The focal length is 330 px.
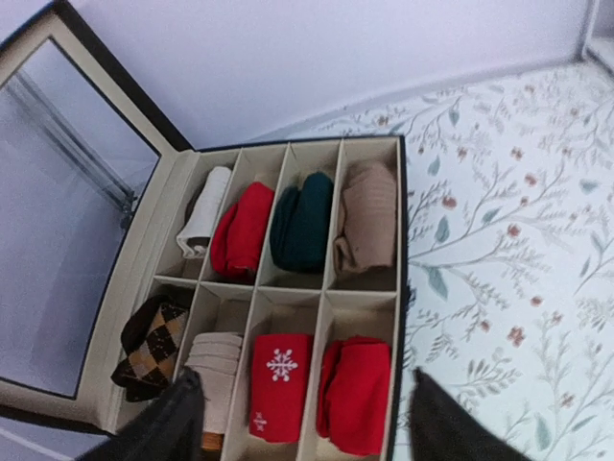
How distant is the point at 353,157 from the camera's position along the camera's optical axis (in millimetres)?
335

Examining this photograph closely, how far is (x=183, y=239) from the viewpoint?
1.076 feet

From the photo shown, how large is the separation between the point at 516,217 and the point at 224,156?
0.331 m

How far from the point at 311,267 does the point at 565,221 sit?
10.73 inches

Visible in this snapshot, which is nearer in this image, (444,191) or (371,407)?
(371,407)

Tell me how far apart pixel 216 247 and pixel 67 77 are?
214 millimetres

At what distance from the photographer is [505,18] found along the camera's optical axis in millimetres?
347

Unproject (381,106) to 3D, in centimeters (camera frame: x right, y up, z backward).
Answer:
(10.5, 16.4, -41.8)

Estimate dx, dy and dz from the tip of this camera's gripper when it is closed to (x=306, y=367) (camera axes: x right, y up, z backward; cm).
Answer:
(0.1, -5.4, -13.6)

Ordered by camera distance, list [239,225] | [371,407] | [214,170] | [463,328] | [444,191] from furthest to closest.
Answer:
[214,170]
[444,191]
[239,225]
[463,328]
[371,407]

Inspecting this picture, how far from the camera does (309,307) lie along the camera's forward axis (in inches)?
11.66

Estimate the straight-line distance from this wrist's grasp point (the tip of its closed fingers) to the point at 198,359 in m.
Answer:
0.175

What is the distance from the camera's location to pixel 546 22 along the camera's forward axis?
1.147 feet

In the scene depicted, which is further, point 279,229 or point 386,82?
point 386,82

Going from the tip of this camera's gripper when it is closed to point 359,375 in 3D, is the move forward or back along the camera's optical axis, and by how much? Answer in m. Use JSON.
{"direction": "forward", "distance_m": 0.120}

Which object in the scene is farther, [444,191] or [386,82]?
[386,82]

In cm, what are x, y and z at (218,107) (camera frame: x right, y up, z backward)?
(-11.3, 15.6, -40.1)

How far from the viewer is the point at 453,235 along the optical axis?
29.9cm

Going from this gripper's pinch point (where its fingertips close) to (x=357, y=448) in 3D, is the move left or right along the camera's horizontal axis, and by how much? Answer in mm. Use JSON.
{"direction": "right", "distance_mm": 37}

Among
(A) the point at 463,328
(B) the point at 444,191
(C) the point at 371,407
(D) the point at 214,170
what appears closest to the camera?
(C) the point at 371,407

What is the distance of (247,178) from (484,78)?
1.225 ft

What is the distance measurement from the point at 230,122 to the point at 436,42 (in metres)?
0.308

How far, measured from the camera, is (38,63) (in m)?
0.188

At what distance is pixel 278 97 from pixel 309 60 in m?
0.066

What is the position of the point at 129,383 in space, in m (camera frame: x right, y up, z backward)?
(-0.152, -0.137, -0.236)

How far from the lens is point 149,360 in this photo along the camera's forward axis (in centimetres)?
24.6

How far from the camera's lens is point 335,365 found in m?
0.234
